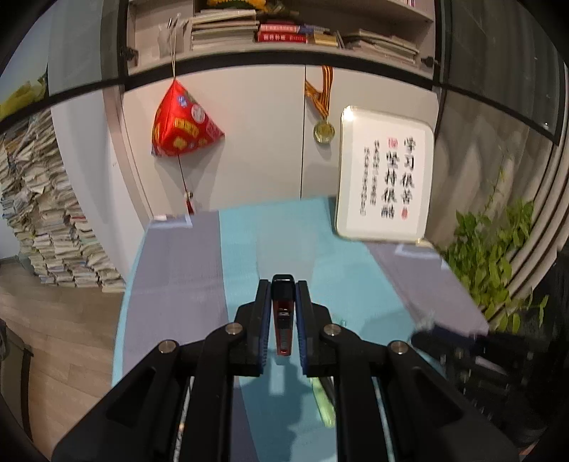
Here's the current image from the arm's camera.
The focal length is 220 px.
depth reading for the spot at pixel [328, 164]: 67 cm
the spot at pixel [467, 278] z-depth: 47 cm
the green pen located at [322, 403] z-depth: 18 cm
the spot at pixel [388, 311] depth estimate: 28 cm
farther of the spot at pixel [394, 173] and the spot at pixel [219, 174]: the spot at pixel [219, 174]
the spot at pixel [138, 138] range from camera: 48 cm
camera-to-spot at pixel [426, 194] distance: 36 cm
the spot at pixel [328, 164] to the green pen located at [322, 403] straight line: 65 cm
